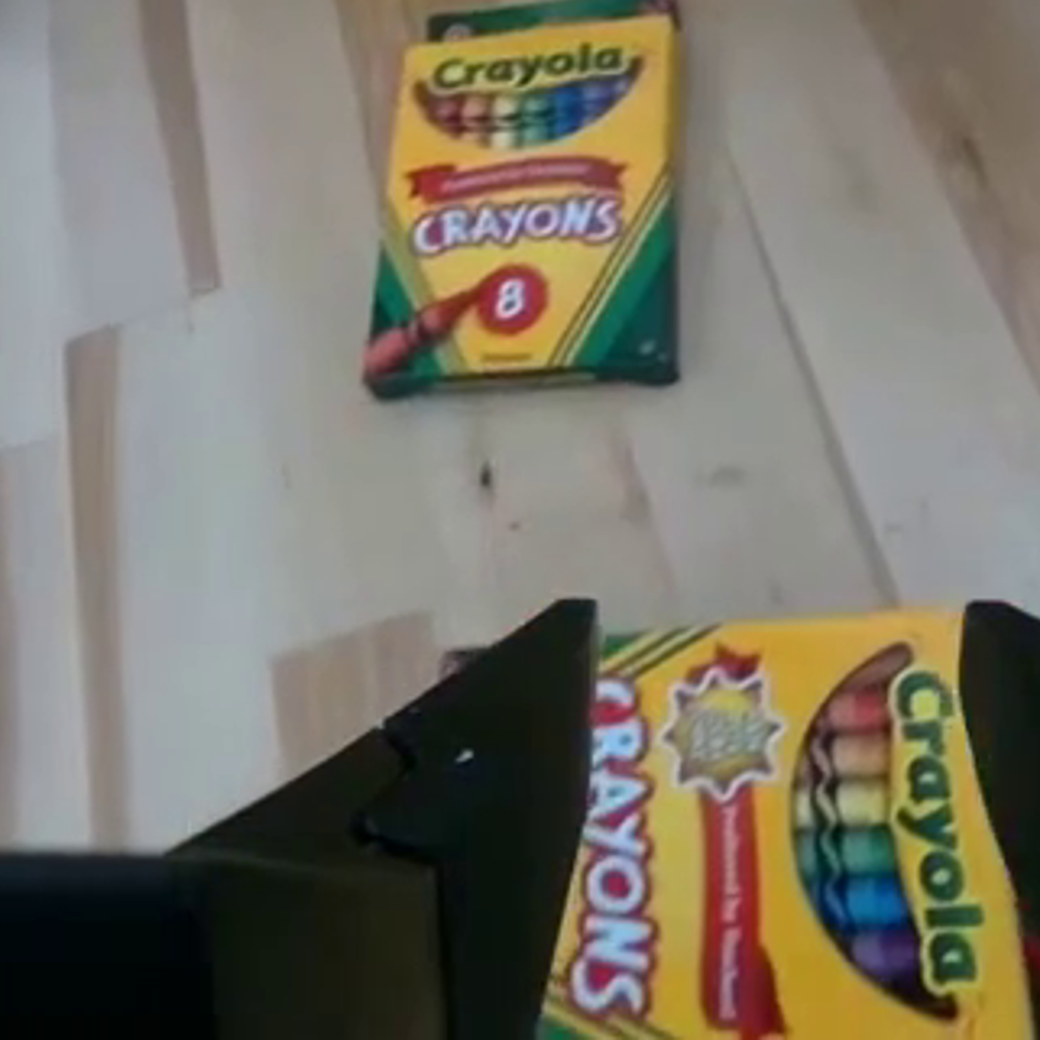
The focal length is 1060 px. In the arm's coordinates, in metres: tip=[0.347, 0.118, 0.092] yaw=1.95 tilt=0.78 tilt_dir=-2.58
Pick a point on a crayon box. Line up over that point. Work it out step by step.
Crayon box: at (785, 843)
Where the gripper would land: (818, 744)
Error right in the picture ≈ -0.006 m
Error up in the picture ≈ -0.016 m
Picture right, in the arm's axes = (cos(yaw), sin(yaw)) = (cos(1.95), sin(1.95)) = (-0.370, 0.929)
Picture up, in the arm's axes = (-sin(yaw), cos(yaw)) = (-0.929, -0.370)
Move = error right · picture right + error up · picture up = -0.006 · (-0.370, 0.929) + (-0.016) · (-0.929, -0.370) = (0.017, 0.000) m
Target = tip + move = (0.347, 0.118) + (0.017, 0.000) = (0.364, 0.118) m
Length of the move = √(0.017² + 0.000²) = 0.017 m
Lined up to begin with (within 0.02 m)? 0.017 < 0.02, so yes
